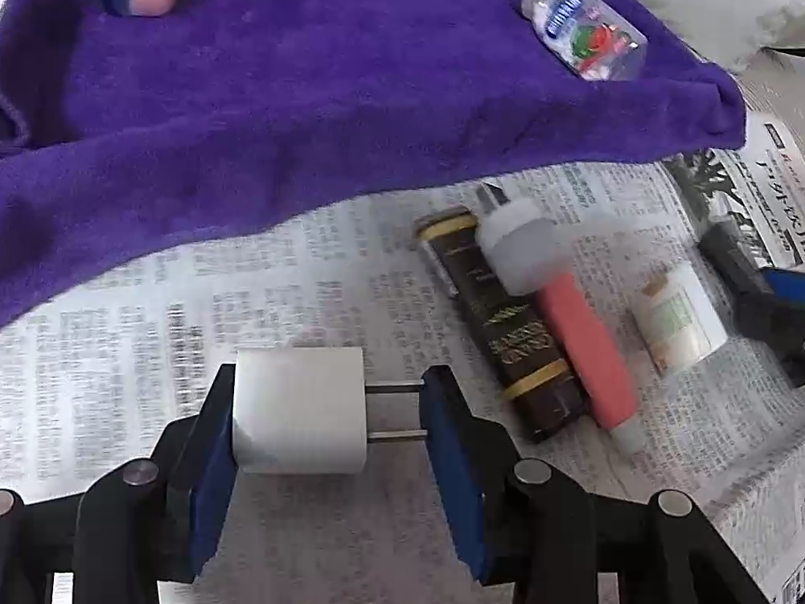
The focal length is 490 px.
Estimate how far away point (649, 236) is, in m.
0.178
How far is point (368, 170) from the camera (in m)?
0.158
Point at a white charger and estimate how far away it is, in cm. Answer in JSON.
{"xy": [297, 409], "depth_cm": 9.7}
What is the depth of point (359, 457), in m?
0.095
